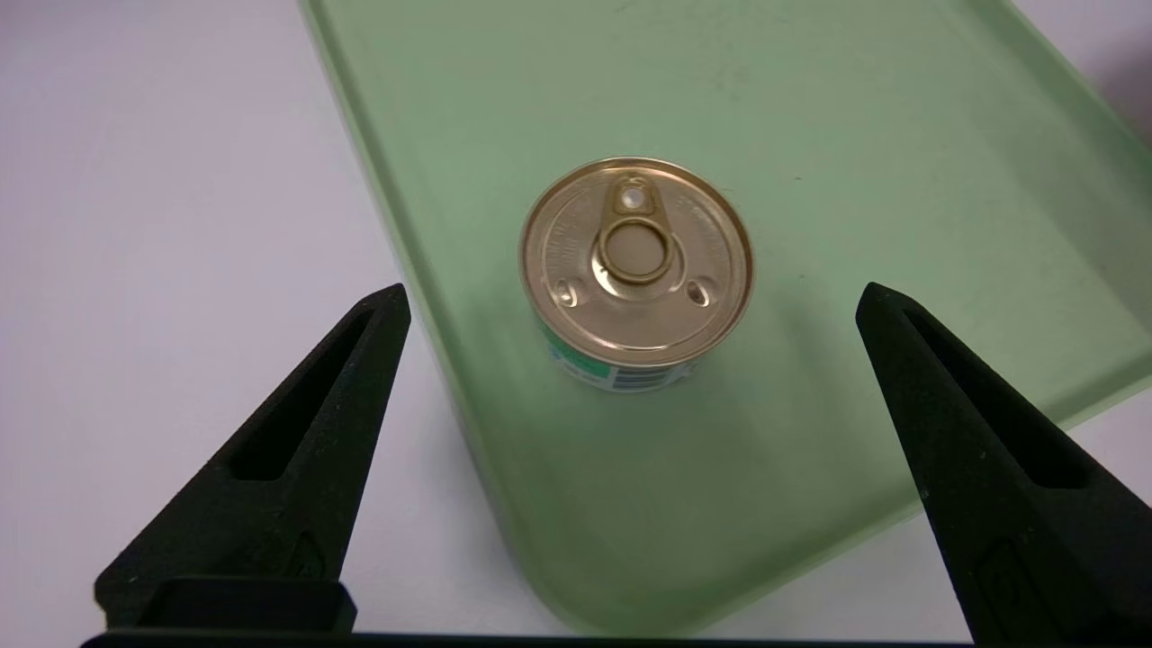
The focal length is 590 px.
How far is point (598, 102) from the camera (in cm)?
22.8
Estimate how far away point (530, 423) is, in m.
0.182
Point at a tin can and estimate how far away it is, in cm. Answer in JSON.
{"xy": [634, 239], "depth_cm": 16.7}
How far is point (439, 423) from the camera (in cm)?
18.2
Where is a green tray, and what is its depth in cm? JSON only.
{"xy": [918, 156], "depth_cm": 22.6}
